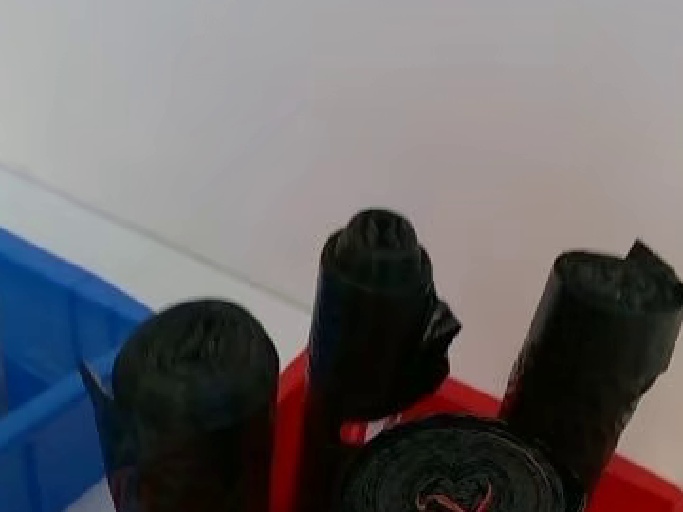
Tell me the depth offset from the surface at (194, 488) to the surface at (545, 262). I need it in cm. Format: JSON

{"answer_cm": 19.7}

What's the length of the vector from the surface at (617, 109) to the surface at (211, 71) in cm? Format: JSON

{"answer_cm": 22.7}

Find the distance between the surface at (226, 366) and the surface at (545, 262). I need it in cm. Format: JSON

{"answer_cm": 24.0}

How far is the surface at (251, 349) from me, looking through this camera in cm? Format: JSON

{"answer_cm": 18.4}

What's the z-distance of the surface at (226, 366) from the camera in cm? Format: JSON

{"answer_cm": 17.7}

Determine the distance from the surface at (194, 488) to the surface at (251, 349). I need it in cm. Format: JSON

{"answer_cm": 3.6}

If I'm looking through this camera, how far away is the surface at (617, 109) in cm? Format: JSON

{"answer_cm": 32.7}

